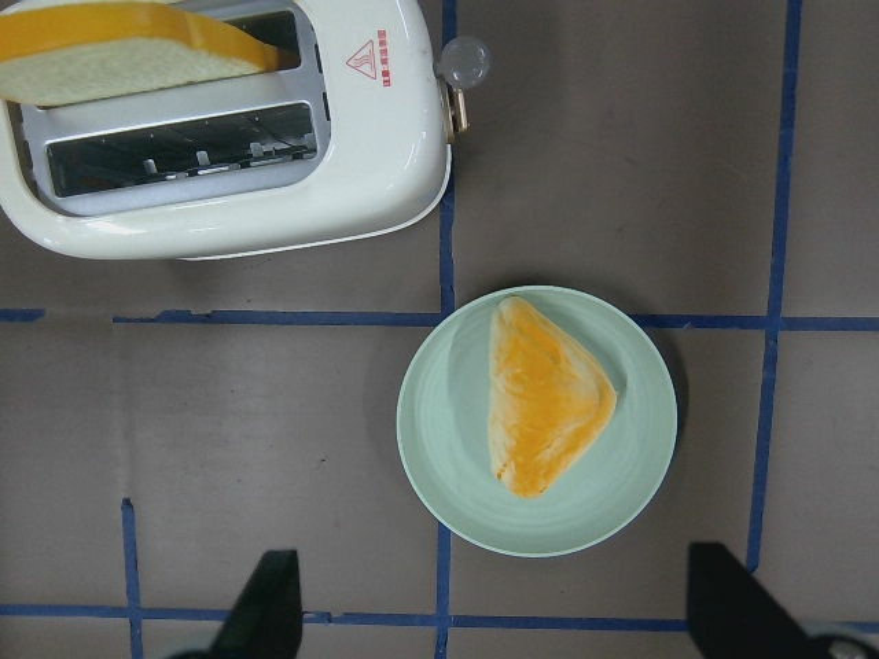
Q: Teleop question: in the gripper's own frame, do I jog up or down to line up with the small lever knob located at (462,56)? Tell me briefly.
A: You'd move up.
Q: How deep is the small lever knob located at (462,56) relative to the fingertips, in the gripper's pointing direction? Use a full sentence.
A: Moving straight along its axis, the tool tip reaches the level of the small lever knob located at (462,56) after 159 mm.
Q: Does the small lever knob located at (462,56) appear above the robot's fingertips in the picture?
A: Yes.
